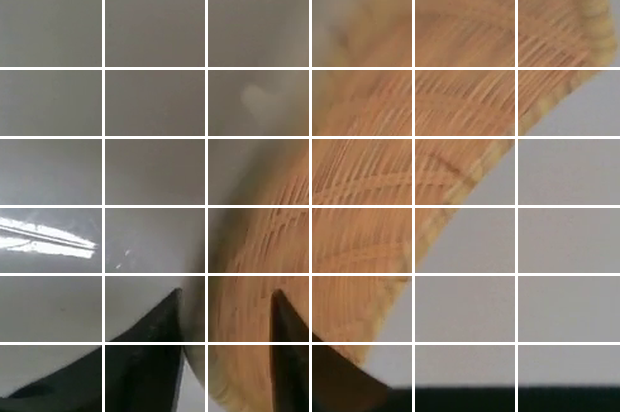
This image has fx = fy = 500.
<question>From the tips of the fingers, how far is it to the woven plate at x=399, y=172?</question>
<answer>11.1 centimetres in a straight line.</answer>
